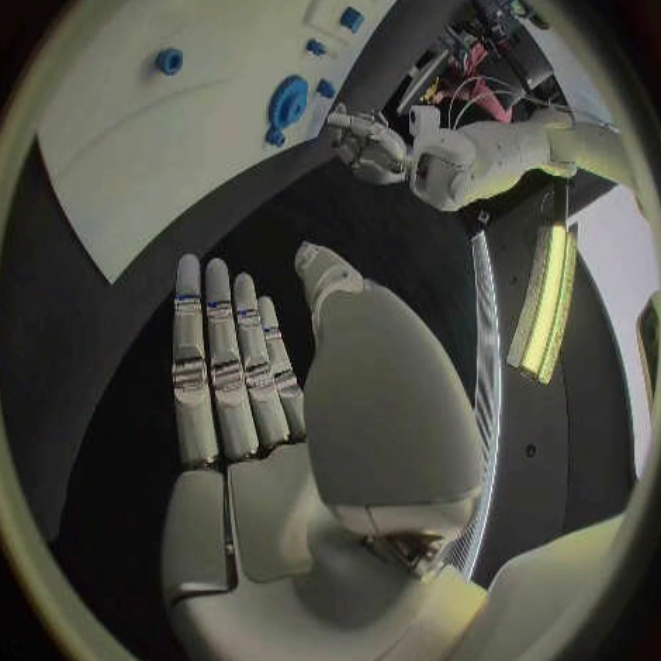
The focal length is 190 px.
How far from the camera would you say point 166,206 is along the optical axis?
0.130 meters

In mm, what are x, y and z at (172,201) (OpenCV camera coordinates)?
(-157, -104, 134)

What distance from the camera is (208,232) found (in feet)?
0.804

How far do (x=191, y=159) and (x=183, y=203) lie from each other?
0.144ft

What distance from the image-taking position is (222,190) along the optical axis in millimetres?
213

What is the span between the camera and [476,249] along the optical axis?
6.313 ft

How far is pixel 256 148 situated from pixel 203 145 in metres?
0.094

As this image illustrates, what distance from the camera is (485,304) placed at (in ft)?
5.067

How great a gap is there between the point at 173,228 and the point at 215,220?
8.6 centimetres

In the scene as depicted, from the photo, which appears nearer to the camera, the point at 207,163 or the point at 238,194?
the point at 207,163

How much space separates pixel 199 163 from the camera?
135mm

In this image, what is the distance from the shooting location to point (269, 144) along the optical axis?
0.695 feet

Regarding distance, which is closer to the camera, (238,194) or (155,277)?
(155,277)

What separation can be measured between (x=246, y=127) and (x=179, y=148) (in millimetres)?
87

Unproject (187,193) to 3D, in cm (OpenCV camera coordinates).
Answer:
(-15.0, -11.7, 14.7)

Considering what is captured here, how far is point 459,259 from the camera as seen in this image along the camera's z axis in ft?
5.227

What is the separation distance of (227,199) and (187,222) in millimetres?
72

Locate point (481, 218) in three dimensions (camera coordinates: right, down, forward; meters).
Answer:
(2.006, -1.174, 1.903)

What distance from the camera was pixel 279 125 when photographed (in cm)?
18.0
